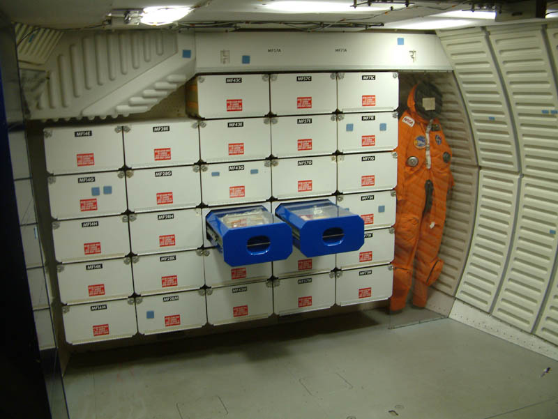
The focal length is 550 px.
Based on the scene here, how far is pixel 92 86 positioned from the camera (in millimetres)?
4828

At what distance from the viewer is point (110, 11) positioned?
12.5 ft

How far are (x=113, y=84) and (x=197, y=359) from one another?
281cm

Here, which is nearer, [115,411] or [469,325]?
[115,411]

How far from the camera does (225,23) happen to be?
4676 millimetres

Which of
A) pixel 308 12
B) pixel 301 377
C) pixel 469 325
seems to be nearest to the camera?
pixel 308 12

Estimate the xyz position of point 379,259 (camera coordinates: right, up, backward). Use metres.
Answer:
(1.09, -0.55, -5.93)

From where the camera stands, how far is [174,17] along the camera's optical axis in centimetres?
414

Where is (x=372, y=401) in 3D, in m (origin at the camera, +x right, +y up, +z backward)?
(0.81, -1.67, -4.77)

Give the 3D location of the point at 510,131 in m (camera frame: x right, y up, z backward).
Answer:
(2.34, 0.79, -5.52)

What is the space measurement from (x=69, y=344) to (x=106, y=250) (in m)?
1.23

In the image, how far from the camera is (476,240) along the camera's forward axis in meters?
6.20

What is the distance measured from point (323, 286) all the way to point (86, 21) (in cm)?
339

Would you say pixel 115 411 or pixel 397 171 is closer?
pixel 115 411

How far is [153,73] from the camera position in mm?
4930

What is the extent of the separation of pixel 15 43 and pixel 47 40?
3.01 feet

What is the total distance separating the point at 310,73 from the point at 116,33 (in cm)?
182

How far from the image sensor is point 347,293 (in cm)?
589

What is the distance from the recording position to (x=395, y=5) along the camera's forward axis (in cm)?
402

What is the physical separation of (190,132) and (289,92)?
40.6 inches

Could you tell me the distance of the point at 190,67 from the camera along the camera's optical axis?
502 centimetres

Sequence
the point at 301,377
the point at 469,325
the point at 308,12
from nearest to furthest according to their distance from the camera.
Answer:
the point at 308,12 → the point at 301,377 → the point at 469,325

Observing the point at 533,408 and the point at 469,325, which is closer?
the point at 533,408
